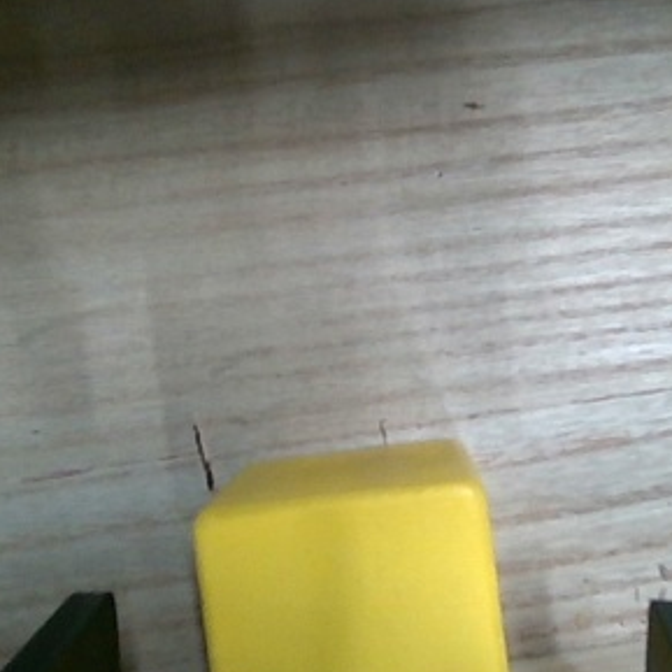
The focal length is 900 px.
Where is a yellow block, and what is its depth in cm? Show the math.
Location: (342, 563)
Opposite edges: (208, 640), (498, 601)
Size in the image = √((498 − 208)² + (640 − 601)²) = 293 px
True size ≈ 4.9 cm
Distance = focal length × true size / size in the image = 900 × 4.9 / 293 = 15.1 cm
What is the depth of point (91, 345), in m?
0.194
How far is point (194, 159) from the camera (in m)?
0.195
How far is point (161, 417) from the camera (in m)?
0.195
